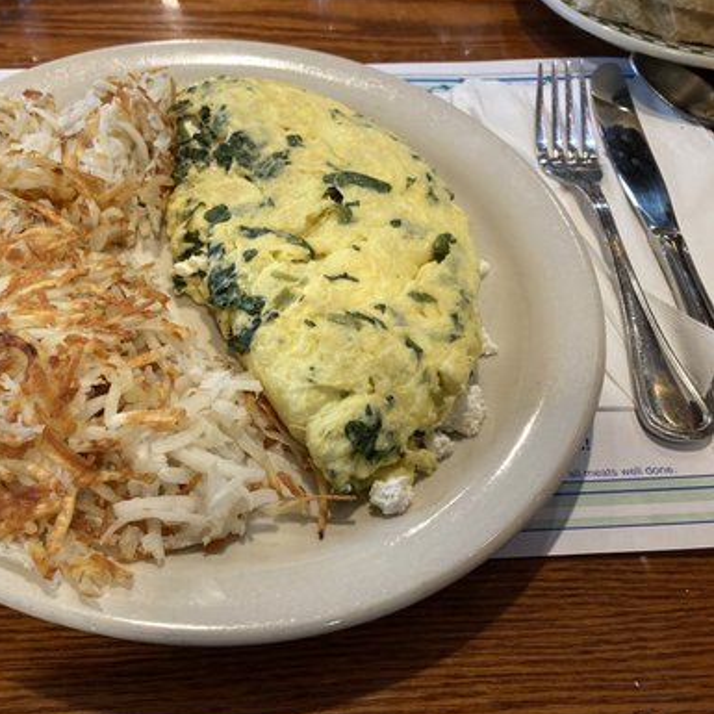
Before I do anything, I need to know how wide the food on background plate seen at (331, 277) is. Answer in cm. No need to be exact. 10 cm.
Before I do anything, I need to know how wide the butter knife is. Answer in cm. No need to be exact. 2 cm.
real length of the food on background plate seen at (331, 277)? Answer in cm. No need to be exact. 17 cm.
